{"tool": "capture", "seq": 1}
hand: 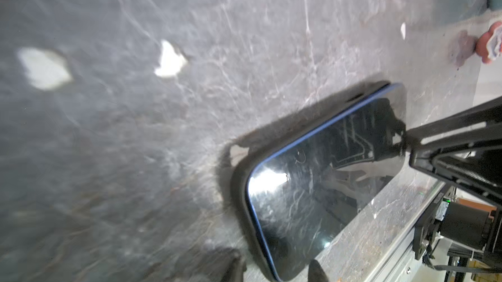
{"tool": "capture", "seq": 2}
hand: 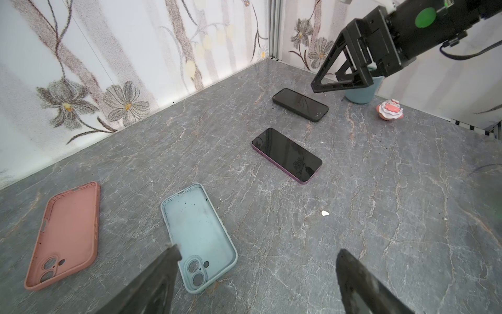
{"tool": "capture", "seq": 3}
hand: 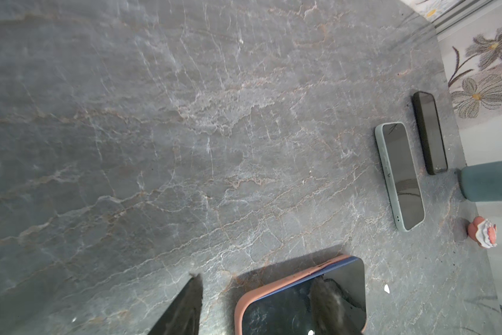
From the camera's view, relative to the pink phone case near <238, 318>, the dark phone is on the right.
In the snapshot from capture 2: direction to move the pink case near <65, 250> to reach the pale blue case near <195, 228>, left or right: right
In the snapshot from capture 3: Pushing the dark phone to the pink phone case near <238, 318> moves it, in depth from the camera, closer
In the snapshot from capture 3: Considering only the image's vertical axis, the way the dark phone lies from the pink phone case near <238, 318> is up.
